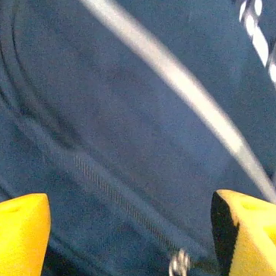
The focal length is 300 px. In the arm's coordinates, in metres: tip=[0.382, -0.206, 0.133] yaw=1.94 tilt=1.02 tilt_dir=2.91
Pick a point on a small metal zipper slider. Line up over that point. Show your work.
Small metal zipper slider: at (177, 264)
Going straight down, the gripper lands at: (54, 205)
Offset right in the picture ≈ 0.062 m
Offset up in the picture ≈ -0.028 m
Picture right, in the arm's axes = (cos(yaw), sin(yaw)) = (cos(1.94), sin(1.94)) = (-0.361, 0.933)
Picture up, in the arm's axes = (-sin(yaw), cos(yaw)) = (-0.933, -0.361)
Move = offset right · picture right + offset up · picture up = 0.062 · (-0.361, 0.933) + (-0.028) · (-0.933, -0.361) = (0.004, 0.068) m
New position = tip + move = (0.382, -0.206) + (0.004, 0.068) = (0.386, -0.138) m
Length of the move = √(0.004² + 0.068²) = 0.068 m
Lined up already (within 0.02 m)? 0.068 ≥ 0.02, so no
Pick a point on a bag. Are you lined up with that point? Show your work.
Bag: at (114, 65)
Going straight down, the gripper lands at: (54, 205)
Offset right in the picture ≈ 0.011 m
Offset up in the picture ≈ 0.060 m
Picture right, in the arm's axes = (cos(yaw), sin(yaw)) = (cos(1.94), sin(1.94)) = (-0.361, 0.933)
Picture up, in the arm's axes = (-sin(yaw), cos(yaw)) = (-0.933, -0.361)
Move = offset right · picture right + offset up · picture up = 0.011 · (-0.361, 0.933) + 0.060 · (-0.933, -0.361) = (-0.060, -0.011) m
New position = tip + move = (0.382, -0.206) + (-0.060, -0.011) = (0.322, -0.217) m
Length of the move = √((-0.060)² + (-0.011)²) = 0.061 m
Lined up (within 0.02 m)? 0.061 ≥ 0.02, so no
